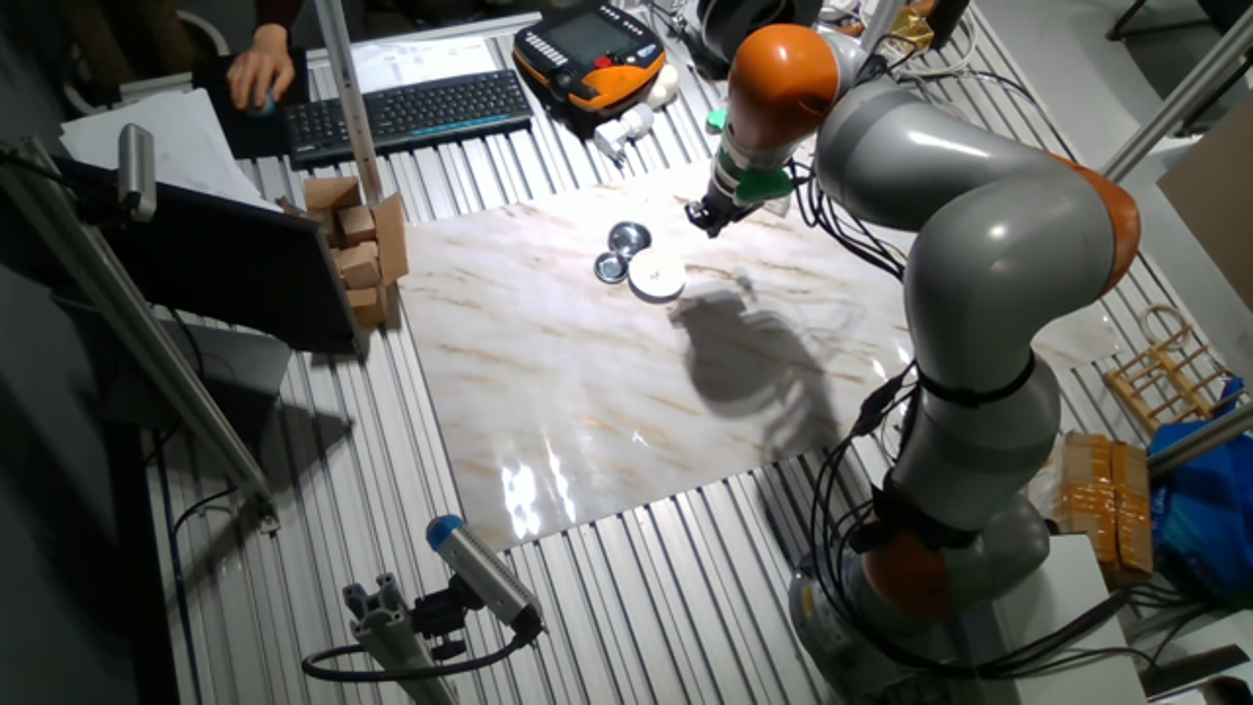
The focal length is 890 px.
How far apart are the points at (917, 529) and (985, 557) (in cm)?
8.6
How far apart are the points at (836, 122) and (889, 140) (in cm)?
6.8
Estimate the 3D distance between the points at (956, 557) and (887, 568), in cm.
7.3
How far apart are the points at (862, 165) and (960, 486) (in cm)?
33.9
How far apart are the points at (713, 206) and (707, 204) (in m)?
0.01
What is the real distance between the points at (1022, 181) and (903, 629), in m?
0.51
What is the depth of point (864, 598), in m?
1.01
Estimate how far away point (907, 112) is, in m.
0.89
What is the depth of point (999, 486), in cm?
89.0
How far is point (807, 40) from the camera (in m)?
1.02
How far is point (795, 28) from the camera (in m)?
1.03
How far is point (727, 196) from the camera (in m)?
1.27
